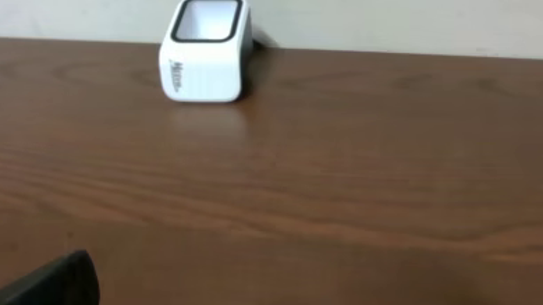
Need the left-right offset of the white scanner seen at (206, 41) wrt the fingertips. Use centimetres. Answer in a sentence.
Measured sideways from the fingers, the position of the white scanner seen at (206, 41) is 11.6 centimetres left.
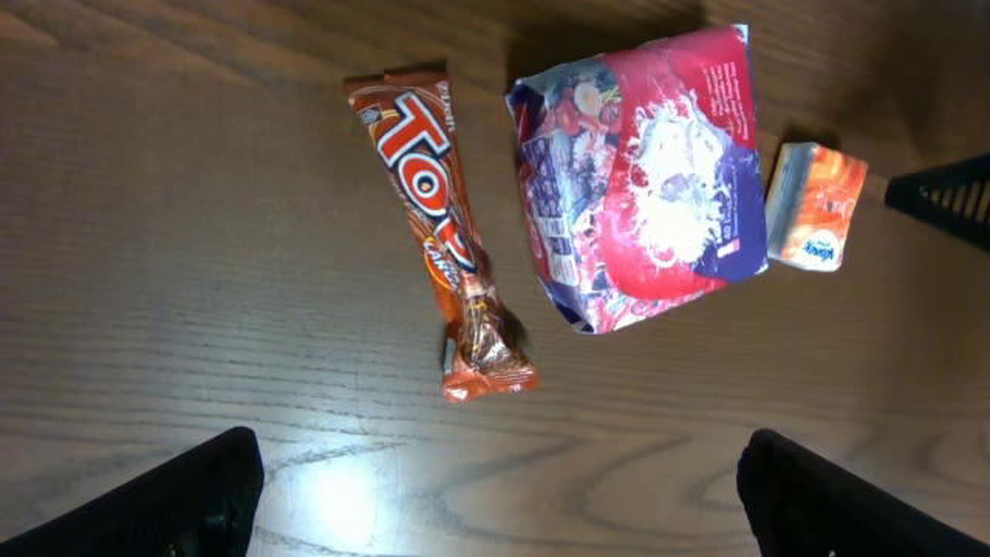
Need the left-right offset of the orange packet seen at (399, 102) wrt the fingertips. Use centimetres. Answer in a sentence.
Measured sideways from the fingers, the position of the orange packet seen at (399, 102) is 4.6 centimetres left.
